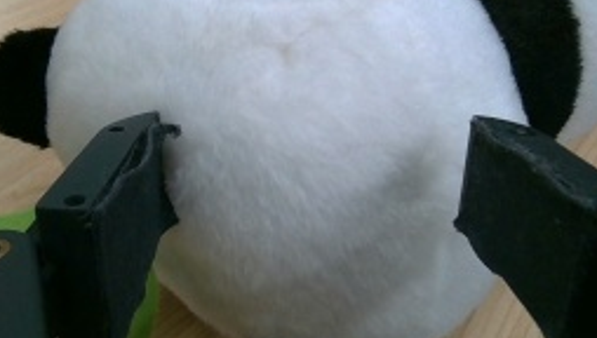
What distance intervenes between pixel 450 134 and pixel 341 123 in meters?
0.029

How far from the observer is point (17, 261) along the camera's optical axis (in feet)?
0.210

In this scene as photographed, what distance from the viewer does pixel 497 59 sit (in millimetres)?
141

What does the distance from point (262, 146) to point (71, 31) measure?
0.064 m

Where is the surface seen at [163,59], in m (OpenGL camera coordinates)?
(-0.033, 0.026, -0.120)

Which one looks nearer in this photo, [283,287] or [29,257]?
[29,257]

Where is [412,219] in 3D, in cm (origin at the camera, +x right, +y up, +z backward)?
(2.7, -1.2, -12.7)

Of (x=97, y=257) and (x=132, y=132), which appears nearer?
(x=97, y=257)

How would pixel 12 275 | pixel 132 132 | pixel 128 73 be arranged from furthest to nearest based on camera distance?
pixel 128 73 > pixel 132 132 > pixel 12 275

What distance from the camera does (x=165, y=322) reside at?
166 mm

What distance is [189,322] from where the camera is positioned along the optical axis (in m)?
0.168

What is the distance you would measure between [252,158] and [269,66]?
2.2cm

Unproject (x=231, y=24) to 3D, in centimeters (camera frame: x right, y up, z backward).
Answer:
(-1.6, 3.5, -12.0)

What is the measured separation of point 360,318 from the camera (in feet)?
0.434

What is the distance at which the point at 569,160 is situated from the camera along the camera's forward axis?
8.5cm

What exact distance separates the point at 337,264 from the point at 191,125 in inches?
1.88

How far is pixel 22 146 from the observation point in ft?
0.620

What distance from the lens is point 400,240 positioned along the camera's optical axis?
0.418 feet

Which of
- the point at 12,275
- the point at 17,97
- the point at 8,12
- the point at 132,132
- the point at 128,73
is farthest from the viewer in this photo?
the point at 8,12

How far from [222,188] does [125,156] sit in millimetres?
39

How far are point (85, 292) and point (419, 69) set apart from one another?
0.090 meters

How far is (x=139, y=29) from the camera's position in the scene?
0.124 m
